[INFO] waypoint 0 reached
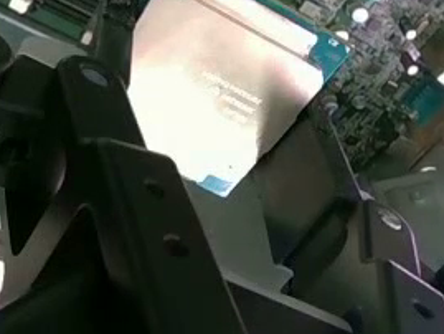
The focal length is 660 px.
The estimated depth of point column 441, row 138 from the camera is 0.354 metres.
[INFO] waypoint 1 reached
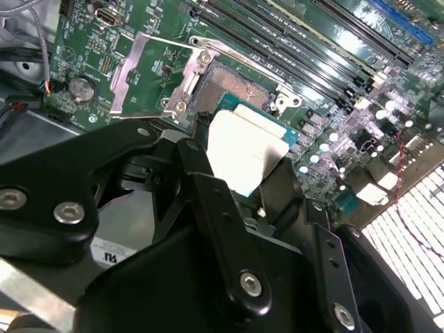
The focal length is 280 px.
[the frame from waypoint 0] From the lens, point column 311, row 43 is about 0.158 metres away.
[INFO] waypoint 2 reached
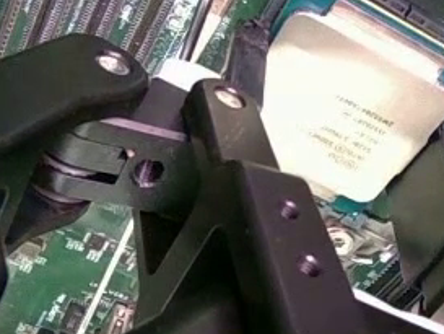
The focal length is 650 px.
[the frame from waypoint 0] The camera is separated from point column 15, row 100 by 0.105 metres.
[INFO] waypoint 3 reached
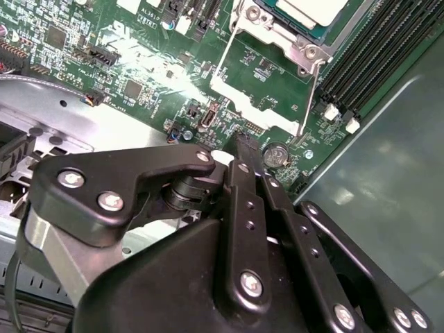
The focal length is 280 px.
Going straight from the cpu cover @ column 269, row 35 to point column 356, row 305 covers 0.154 metres.
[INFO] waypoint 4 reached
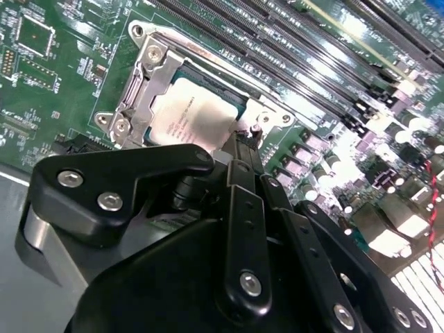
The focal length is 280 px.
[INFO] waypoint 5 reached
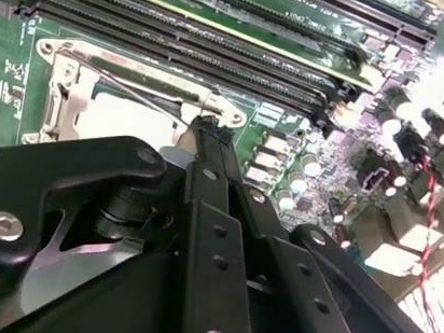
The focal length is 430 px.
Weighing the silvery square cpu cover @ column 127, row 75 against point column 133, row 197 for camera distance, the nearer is point column 133, row 197.
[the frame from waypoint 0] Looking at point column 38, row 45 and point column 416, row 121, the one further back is point column 416, row 121.
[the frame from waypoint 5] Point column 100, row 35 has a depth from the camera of 0.178 metres.
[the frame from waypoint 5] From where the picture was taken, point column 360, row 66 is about 0.174 metres away.
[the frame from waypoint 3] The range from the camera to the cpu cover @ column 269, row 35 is 0.173 metres.
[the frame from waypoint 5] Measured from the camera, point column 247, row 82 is 0.192 metres away.
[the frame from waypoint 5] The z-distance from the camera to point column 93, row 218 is 0.107 metres.
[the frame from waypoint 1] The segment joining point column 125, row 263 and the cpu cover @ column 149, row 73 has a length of 0.188 metres.
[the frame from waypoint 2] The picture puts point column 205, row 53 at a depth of 0.148 metres.
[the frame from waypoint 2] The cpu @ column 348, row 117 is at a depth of 0.147 metres.
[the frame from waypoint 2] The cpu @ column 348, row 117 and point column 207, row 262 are 0.068 metres apart.
